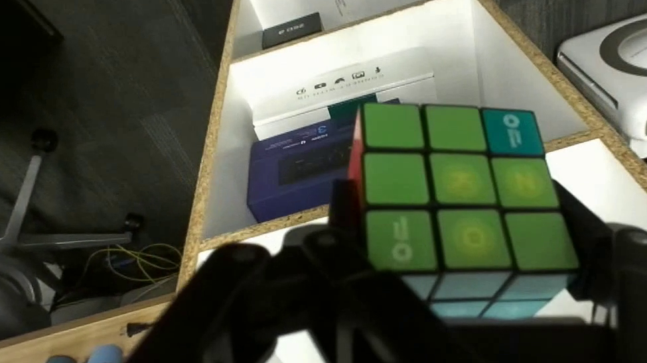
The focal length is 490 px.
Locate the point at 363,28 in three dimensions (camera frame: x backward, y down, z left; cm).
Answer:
(-53.7, -16.8, -4.4)

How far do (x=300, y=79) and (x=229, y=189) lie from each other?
0.193 metres

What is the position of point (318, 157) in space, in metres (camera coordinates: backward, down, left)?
(-0.469, -0.023, 0.005)

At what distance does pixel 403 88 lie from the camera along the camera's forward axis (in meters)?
0.512

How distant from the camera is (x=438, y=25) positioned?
1.752ft

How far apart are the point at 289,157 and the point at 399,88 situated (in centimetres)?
13.8

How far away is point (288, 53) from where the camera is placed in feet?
1.773

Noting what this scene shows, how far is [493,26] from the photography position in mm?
457

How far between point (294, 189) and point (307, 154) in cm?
5.0

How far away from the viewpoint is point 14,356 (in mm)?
960

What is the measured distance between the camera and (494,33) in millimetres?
457

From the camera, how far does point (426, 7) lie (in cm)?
52.7

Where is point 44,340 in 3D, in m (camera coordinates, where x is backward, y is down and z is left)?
(-0.941, 0.295, 0.513)

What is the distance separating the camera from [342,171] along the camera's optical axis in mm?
445

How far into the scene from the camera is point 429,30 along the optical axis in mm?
537
